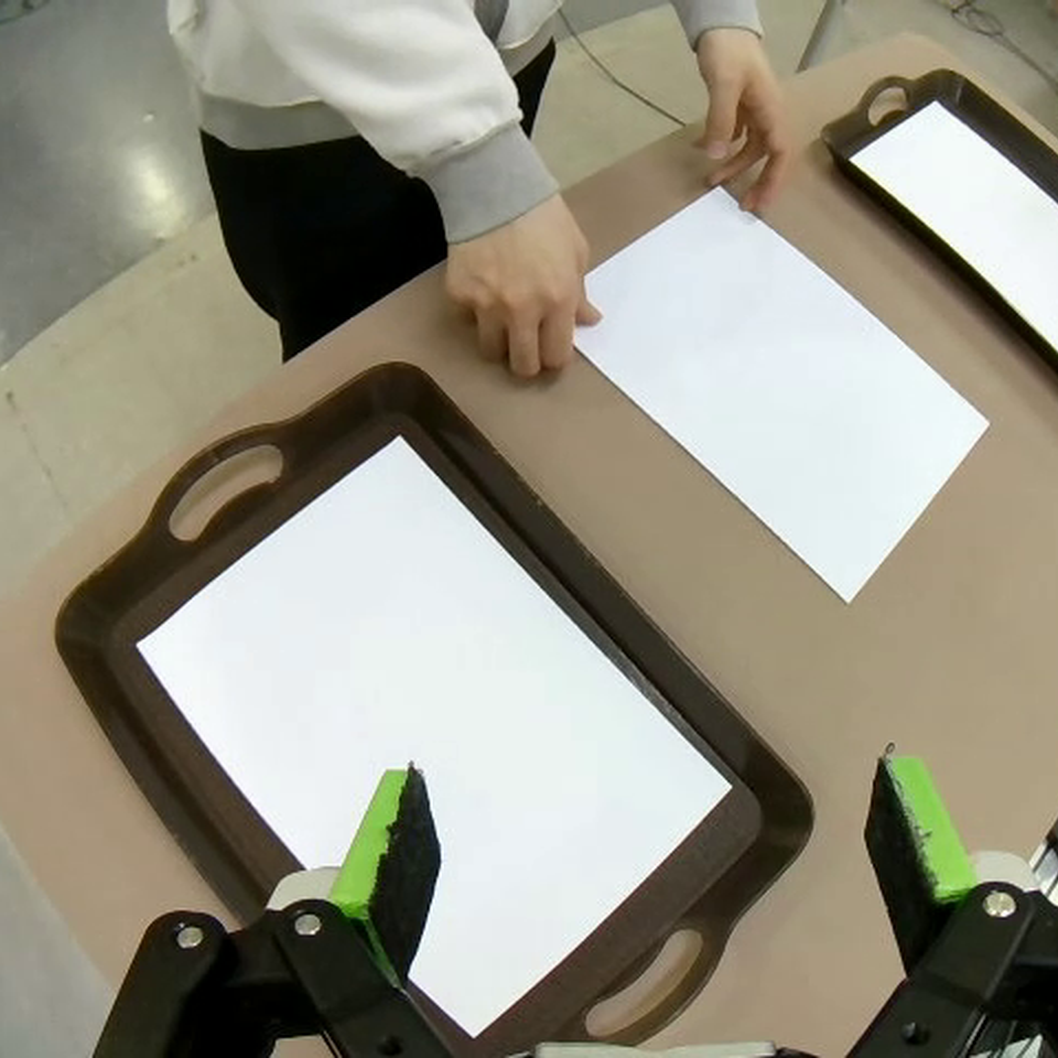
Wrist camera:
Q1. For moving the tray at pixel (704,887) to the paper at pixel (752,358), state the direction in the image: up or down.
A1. Up.

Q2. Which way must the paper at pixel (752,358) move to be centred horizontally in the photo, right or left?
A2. Left.

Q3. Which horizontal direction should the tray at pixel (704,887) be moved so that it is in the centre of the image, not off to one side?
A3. Left.

